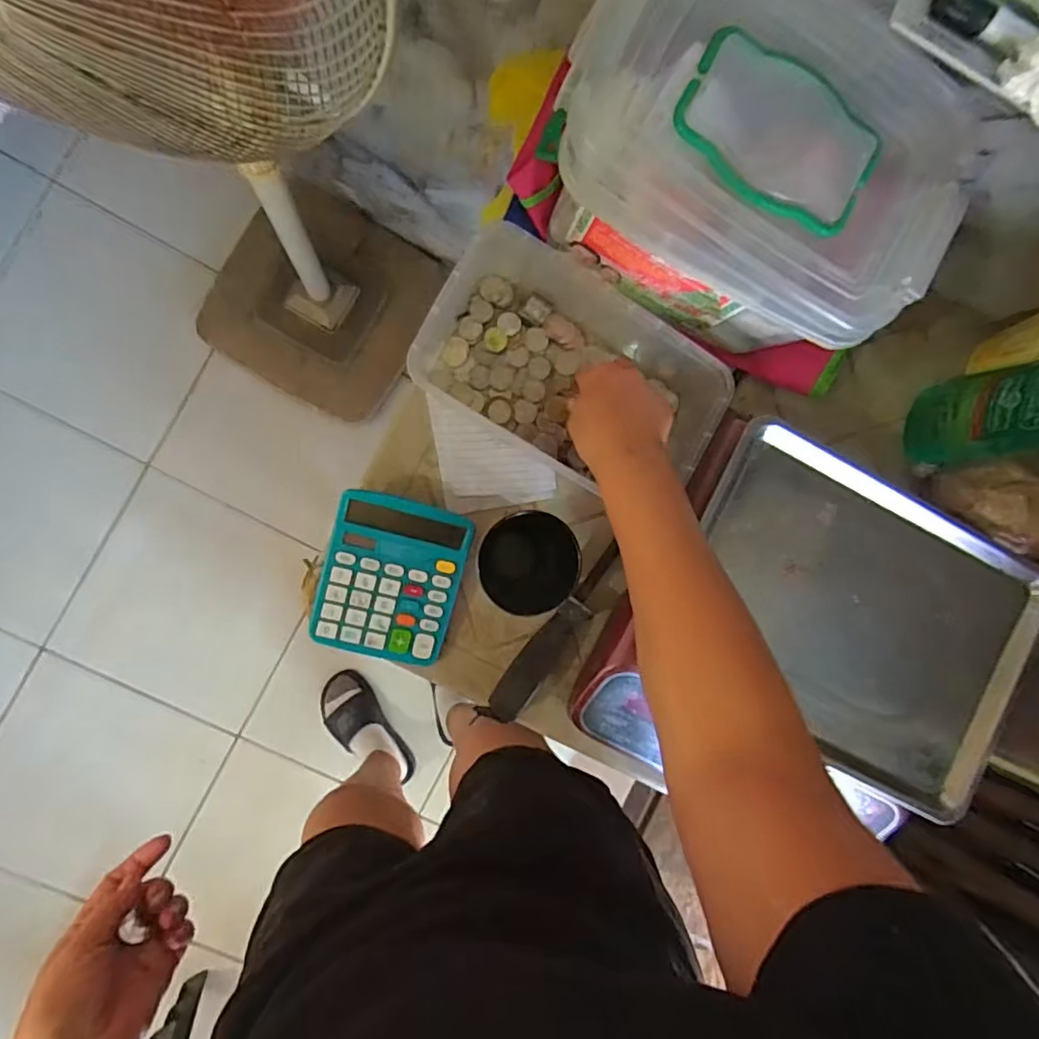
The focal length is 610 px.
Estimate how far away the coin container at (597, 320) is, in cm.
54.6
